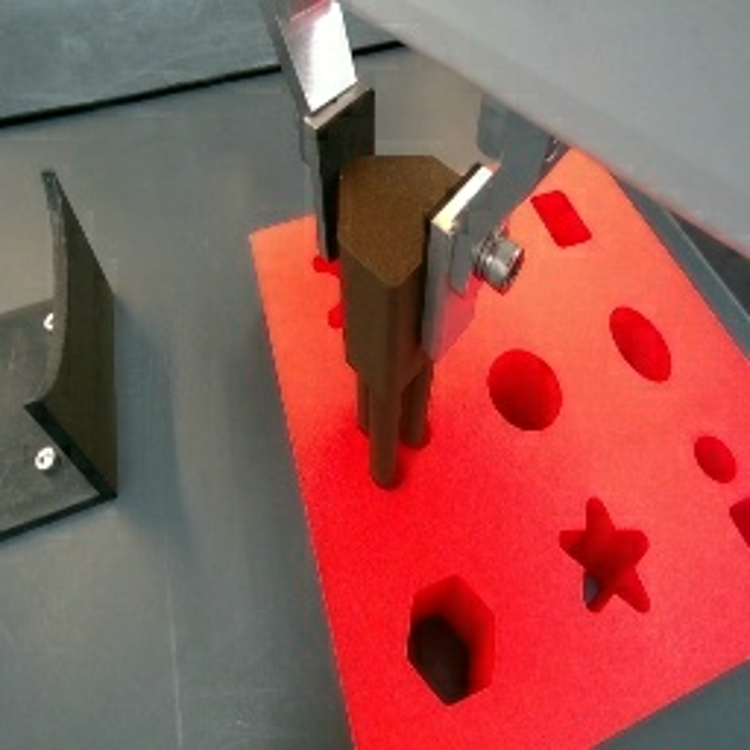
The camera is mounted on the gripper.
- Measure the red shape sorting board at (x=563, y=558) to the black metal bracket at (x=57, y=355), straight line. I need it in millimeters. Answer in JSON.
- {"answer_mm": 234}
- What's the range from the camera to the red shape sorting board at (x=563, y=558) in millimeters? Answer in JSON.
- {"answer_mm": 185}
